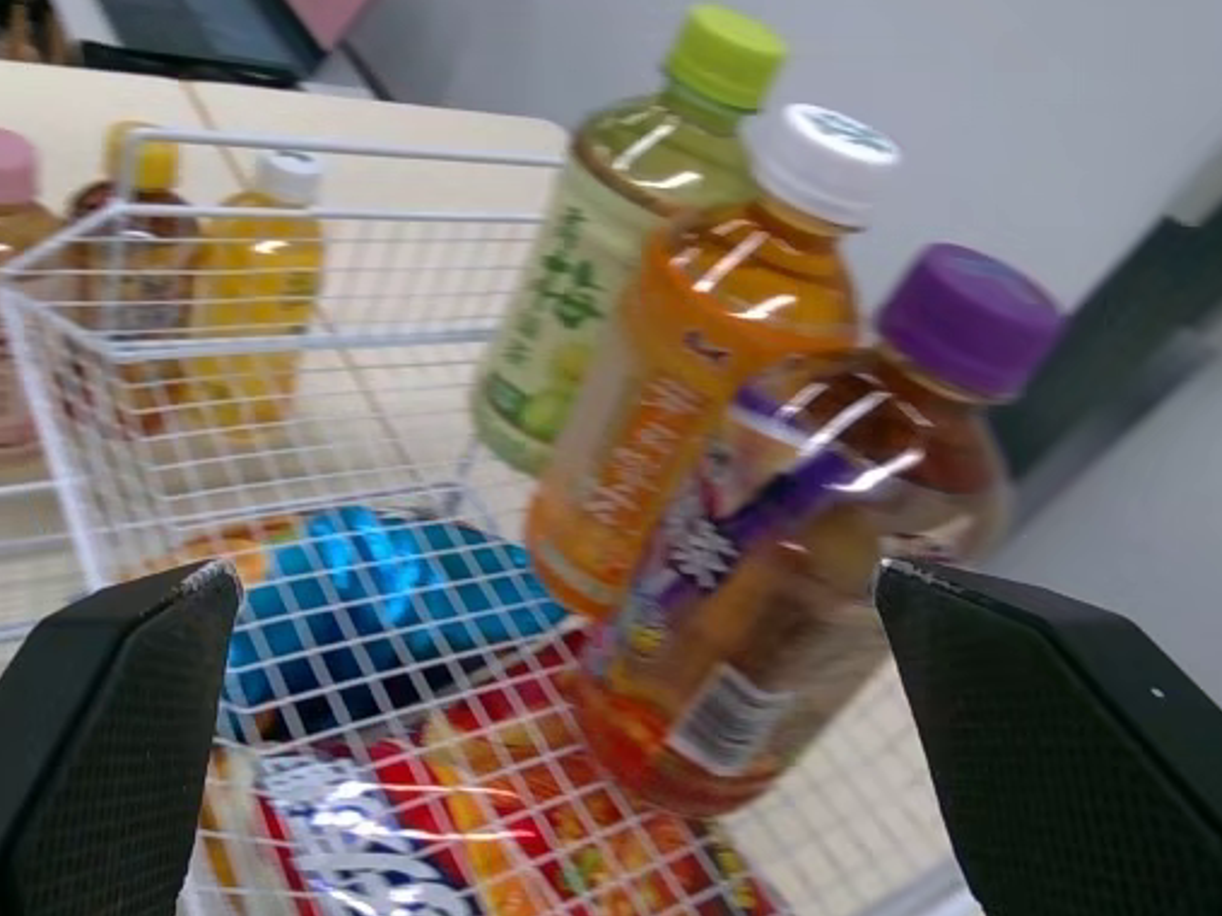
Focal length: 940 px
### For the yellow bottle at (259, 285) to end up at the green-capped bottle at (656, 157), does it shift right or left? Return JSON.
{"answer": "right"}

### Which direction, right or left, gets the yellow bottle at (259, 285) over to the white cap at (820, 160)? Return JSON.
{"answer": "right"}

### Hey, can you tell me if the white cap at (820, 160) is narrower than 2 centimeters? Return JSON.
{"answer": false}

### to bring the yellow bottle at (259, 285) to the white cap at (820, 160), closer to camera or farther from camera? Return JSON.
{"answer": "closer"}

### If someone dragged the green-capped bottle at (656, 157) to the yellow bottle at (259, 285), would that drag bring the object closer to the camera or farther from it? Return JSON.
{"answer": "farther"}

